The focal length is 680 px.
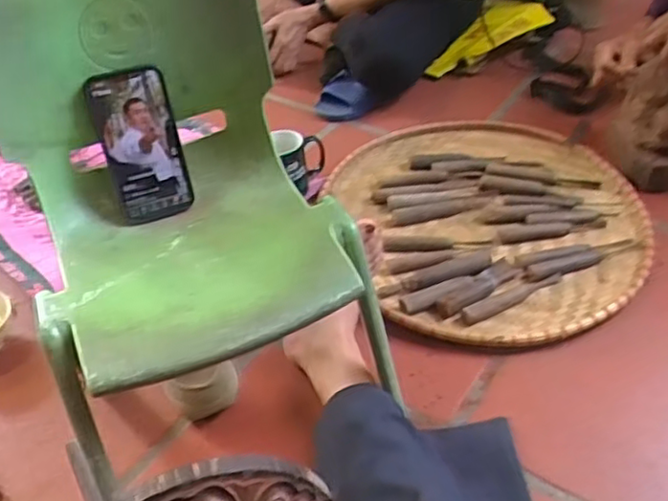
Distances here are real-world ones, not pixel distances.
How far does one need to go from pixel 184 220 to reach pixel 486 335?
396 millimetres

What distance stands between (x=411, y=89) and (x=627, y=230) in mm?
480

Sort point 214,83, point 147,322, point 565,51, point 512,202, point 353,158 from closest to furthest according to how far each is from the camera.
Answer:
1. point 147,322
2. point 214,83
3. point 512,202
4. point 353,158
5. point 565,51

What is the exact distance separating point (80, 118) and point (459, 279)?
20.48 inches

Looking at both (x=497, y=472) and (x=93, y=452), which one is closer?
(x=93, y=452)

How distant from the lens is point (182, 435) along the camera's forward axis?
812mm

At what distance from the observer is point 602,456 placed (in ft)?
2.590

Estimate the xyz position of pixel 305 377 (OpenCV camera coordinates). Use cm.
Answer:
(-3.5, 15.6, 83.9)

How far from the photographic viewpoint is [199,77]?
0.717 metres

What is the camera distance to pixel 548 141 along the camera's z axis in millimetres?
1128

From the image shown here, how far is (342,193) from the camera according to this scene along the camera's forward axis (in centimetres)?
108.5

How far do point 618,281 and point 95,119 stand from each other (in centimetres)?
67.8

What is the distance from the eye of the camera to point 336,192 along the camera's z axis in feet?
3.551

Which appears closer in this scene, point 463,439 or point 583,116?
point 463,439

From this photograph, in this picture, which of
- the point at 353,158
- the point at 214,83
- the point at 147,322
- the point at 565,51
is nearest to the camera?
the point at 147,322

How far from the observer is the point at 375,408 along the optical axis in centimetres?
72.0

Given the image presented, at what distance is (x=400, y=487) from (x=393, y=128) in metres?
0.684

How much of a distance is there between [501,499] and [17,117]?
61.5 cm

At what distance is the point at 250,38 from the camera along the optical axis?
0.695m

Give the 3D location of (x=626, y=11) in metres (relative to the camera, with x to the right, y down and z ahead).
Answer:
(0.527, -0.431, 1.229)

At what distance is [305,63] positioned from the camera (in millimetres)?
1361

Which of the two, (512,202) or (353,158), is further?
(353,158)

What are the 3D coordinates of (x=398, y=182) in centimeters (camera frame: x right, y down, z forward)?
(10.0, -10.6, 105.8)
